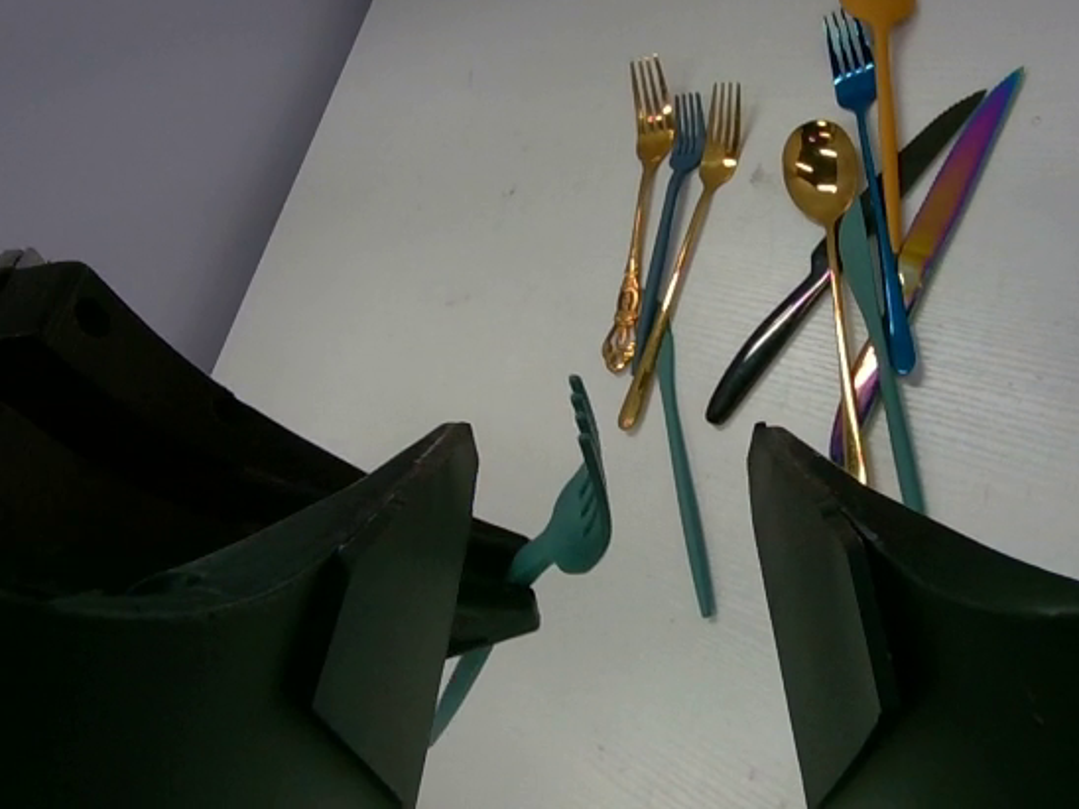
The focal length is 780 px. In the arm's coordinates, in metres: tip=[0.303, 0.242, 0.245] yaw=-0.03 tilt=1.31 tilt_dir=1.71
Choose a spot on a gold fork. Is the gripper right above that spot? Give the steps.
Gold fork: at (656, 119)
Where the gripper would land: (906, 566)
Gap right in the picture ≈ -0.112 m
Gap up in the picture ≈ 0.281 m
Picture right, in the arm's axes = (cos(yaw), sin(yaw)) = (cos(-0.03), sin(-0.03)) = (1.000, -0.030)
Picture up, in the arm's axes = (-sin(yaw), cos(yaw)) = (0.030, 1.000)
Move = gap right × picture right + gap up × picture up = -0.112 × (1.000, -0.030) + 0.281 × (0.030, 1.000) = (-0.104, 0.284) m
Goal = tip + move = (0.303, 0.242) + (-0.104, 0.284) = (0.199, 0.526) m
Distance to move = √((-0.104)² + 0.284²) = 0.302 m
Lined up (within 0.02 m)? 0.302 ≥ 0.02, so no
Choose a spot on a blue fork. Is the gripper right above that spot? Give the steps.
Blue fork: at (853, 65)
Where the gripper would land: (906, 566)
Gap right in the picture ≈ 0.011 m, after correcting for the viewing angle (in raw pixels, the point is left of the landing spot)
Gap up in the picture ≈ 0.265 m
Picture right, in the arm's axes = (cos(yaw), sin(yaw)) = (cos(-0.03), sin(-0.03)) = (1.000, -0.030)
Picture up, in the arm's axes = (-sin(yaw), cos(yaw)) = (0.030, 1.000)
Move = gap right × picture right + gap up × picture up = 0.011 × (1.000, -0.030) + 0.265 × (0.030, 1.000) = (0.019, 0.265) m
Goal = tip + move = (0.303, 0.242) + (0.019, 0.265) = (0.322, 0.507) m
Distance to move = √(0.019² + 0.265²) = 0.266 m
Lined up (within 0.02 m)? 0.266 ≥ 0.02, so no
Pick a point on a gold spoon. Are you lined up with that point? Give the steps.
Gold spoon: at (818, 160)
Where the gripper would land: (906, 566)
Gap right in the picture ≈ -0.011 m
Gap up in the picture ≈ 0.203 m
Picture right, in the arm's axes = (cos(yaw), sin(yaw)) = (cos(-0.03), sin(-0.03)) = (1.000, -0.030)
Picture up, in the arm's axes = (-sin(yaw), cos(yaw)) = (0.030, 1.000)
Move = gap right × picture right + gap up × picture up = -0.011 × (1.000, -0.030) + 0.203 × (0.030, 1.000) = (-0.005, 0.203) m
Goal = tip + move = (0.303, 0.242) + (-0.005, 0.203) = (0.298, 0.445) m
Distance to move = √((-0.005)² + 0.203²) = 0.203 m
Lined up (within 0.02 m)? 0.203 ≥ 0.02, so no
